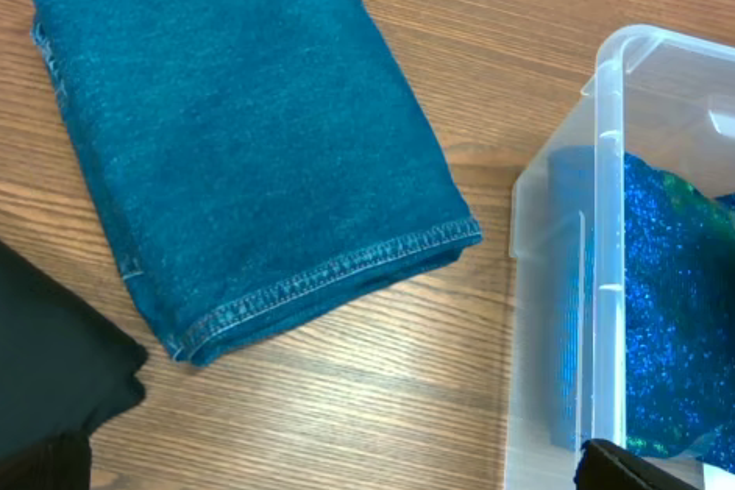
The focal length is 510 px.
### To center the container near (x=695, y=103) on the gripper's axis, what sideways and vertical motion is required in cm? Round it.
That's 22 cm to the right and 3 cm up.

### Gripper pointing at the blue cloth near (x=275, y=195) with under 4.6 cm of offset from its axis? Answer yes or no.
yes

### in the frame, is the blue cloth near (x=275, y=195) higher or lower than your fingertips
The blue cloth near (x=275, y=195) is higher in the frame.

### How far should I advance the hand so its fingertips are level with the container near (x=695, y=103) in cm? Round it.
Still 25 cm.

